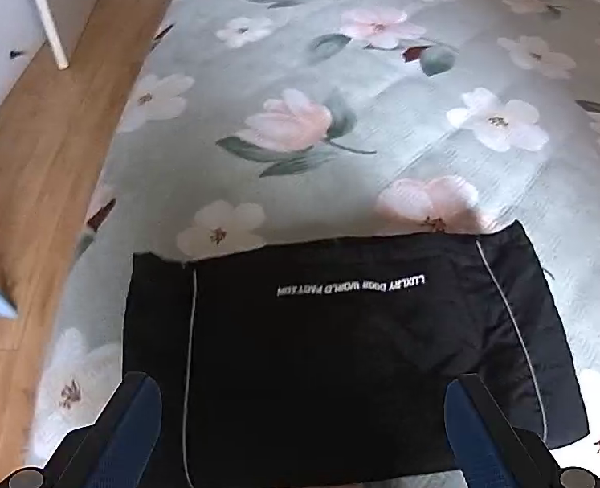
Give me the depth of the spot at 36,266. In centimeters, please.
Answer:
approx. 139.7 centimeters
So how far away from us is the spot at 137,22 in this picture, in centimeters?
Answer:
approx. 234.4 centimeters
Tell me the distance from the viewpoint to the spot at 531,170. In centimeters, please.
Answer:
approx. 81.7 centimeters
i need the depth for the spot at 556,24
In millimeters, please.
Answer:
approx. 1179 millimeters
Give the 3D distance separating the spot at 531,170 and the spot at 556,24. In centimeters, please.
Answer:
approx. 68.2 centimeters
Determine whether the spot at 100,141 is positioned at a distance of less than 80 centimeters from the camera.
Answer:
no
